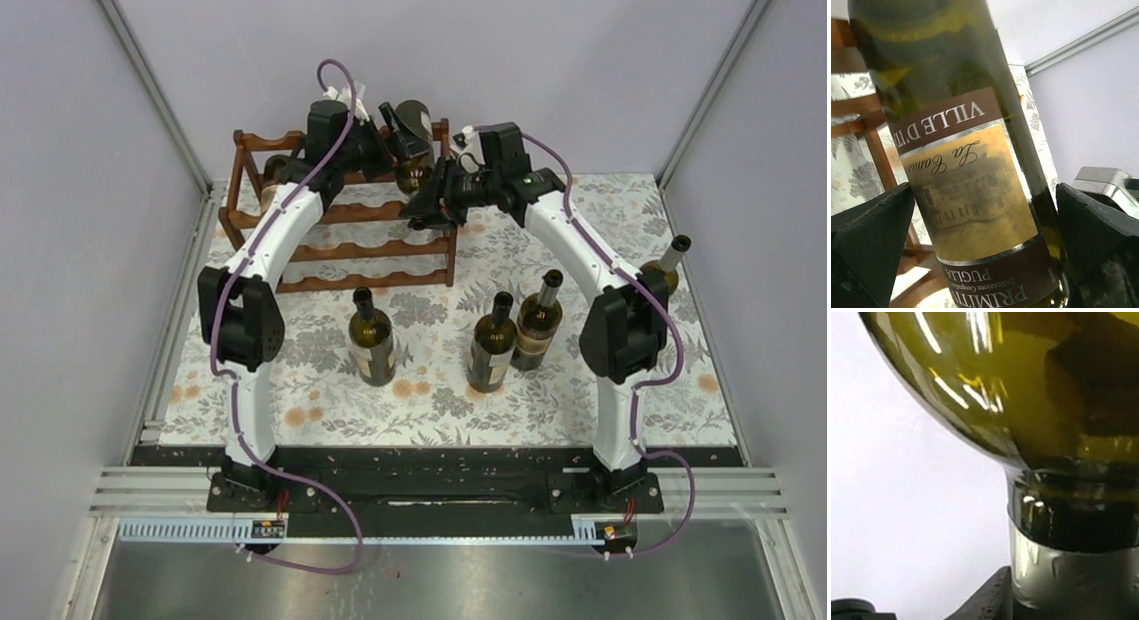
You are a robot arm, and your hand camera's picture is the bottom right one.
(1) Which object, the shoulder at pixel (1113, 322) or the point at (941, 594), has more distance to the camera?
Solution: the point at (941, 594)
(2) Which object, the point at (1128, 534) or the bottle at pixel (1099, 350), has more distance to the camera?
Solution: the point at (1128, 534)
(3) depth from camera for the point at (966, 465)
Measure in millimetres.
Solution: around 812 mm
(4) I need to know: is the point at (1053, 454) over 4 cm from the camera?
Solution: yes
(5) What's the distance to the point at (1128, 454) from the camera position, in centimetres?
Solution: around 7.7 cm
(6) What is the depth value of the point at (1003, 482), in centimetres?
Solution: around 85.1 cm
